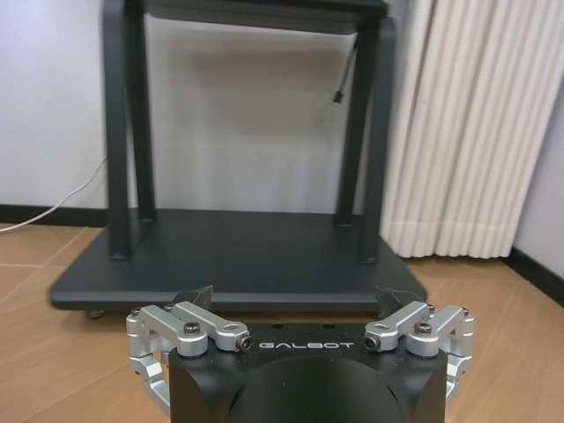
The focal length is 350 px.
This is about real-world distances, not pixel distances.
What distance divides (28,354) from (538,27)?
1181 millimetres

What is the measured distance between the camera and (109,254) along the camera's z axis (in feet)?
2.246

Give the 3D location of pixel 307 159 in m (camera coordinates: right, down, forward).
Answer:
(0.086, -0.156, 0.976)

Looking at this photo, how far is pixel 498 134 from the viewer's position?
0.830 meters

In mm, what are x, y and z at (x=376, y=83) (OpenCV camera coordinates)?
(193, -256, 670)

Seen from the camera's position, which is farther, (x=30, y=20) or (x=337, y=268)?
(x=30, y=20)

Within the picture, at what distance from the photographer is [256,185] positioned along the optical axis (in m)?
0.996

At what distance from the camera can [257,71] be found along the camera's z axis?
88.6 centimetres

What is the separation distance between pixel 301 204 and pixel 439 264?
0.418 meters

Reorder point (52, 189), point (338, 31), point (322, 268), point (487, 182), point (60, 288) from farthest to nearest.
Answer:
point (52, 189) > point (487, 182) > point (338, 31) > point (322, 268) > point (60, 288)

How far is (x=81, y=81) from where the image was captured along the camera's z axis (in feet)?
2.870

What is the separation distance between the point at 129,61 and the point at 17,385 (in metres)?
0.626

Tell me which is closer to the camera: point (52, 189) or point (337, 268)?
point (337, 268)

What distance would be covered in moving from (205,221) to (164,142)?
252 mm

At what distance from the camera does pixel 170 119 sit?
91.9 centimetres

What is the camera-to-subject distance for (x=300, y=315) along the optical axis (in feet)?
2.296

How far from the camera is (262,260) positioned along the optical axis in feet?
2.400

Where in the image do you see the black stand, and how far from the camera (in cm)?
[238,256], 73.6 cm
